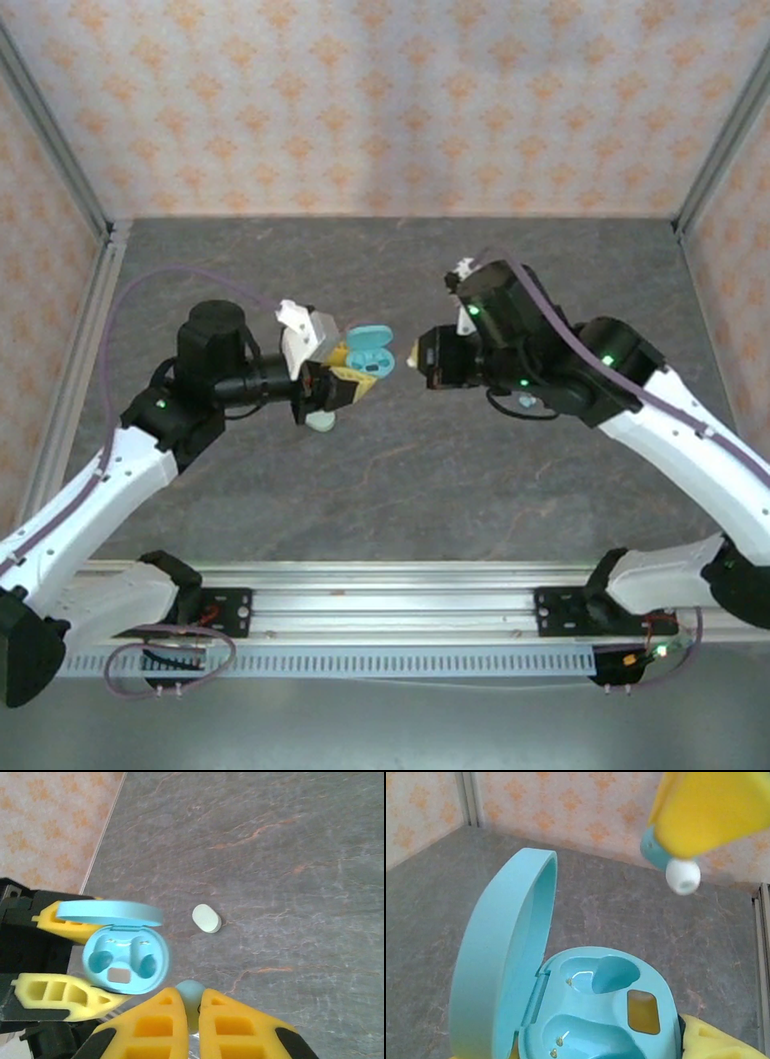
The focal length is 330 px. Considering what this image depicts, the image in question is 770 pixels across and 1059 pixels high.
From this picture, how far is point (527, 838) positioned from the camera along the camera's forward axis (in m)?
0.862

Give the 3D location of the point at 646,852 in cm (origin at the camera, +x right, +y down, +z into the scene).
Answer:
(2.5, -2.3, 11.6)

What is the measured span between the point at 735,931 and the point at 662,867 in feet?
1.712

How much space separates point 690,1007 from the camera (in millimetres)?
440

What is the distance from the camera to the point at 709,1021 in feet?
1.387

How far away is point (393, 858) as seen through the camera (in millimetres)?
686

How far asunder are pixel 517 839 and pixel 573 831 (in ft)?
0.451

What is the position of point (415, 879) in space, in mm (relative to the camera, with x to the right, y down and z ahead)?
(-315, -72, 648)

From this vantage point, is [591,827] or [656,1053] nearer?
[656,1053]

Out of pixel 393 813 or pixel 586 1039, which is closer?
pixel 586 1039

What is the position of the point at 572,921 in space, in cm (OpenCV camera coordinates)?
(-1.0, 1.1, 56.9)

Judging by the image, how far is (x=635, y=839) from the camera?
29.71 inches

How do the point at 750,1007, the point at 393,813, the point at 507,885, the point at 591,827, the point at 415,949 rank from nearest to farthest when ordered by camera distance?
the point at 507,885
the point at 750,1007
the point at 415,949
the point at 393,813
the point at 591,827

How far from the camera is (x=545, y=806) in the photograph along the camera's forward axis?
0.789 meters

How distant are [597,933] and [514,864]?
479 mm

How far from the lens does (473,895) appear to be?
2.006 feet

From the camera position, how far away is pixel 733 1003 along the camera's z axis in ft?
1.468

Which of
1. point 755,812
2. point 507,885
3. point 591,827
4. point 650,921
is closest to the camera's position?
point 507,885

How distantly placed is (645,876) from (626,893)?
0.274 ft

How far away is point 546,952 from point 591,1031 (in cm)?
42.9

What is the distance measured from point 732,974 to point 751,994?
4.2 cm

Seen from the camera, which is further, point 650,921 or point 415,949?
point 650,921

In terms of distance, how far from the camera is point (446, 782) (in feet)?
2.532
